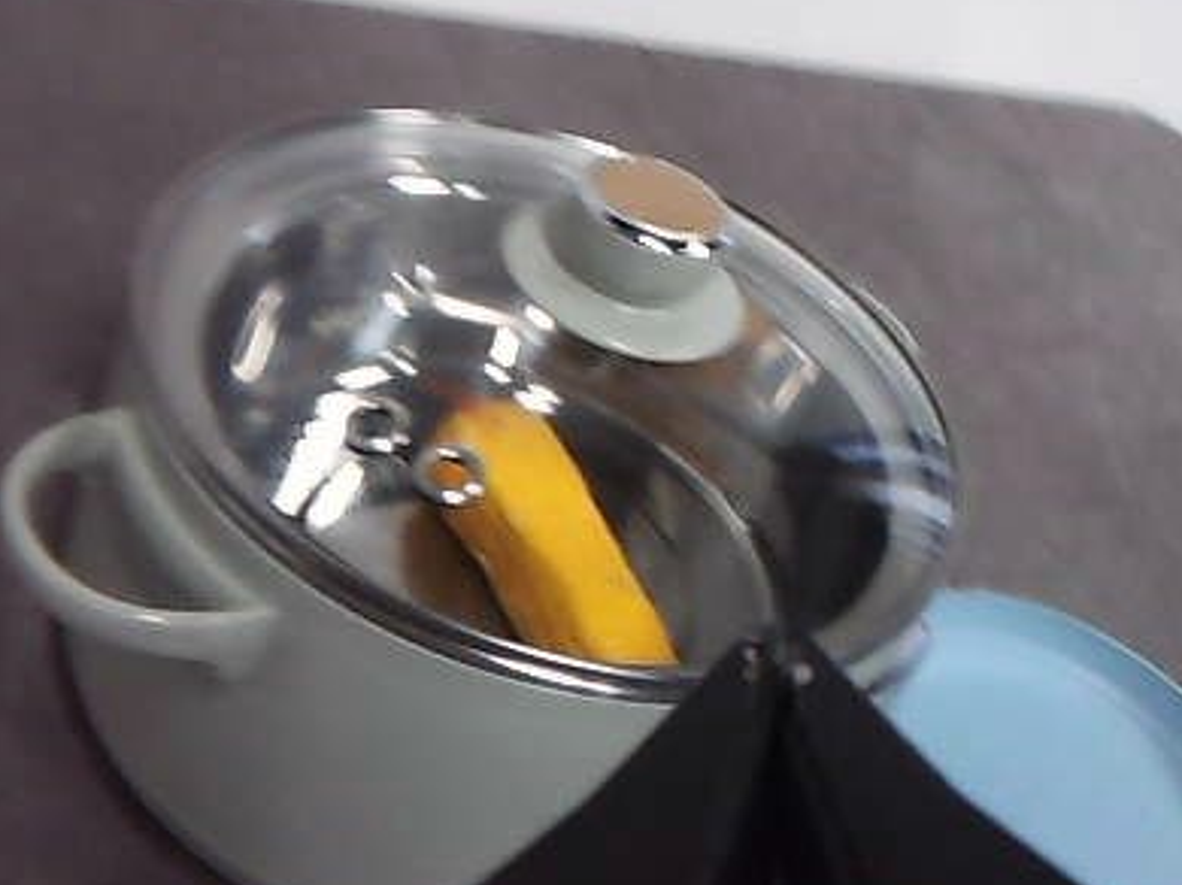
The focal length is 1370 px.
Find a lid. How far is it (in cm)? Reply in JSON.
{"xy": [431, 331], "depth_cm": 45.8}
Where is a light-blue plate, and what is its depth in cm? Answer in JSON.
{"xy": [1044, 719], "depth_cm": 54.8}
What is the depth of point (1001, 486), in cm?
67.7
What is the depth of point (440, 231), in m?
0.451
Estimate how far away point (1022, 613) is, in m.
0.569
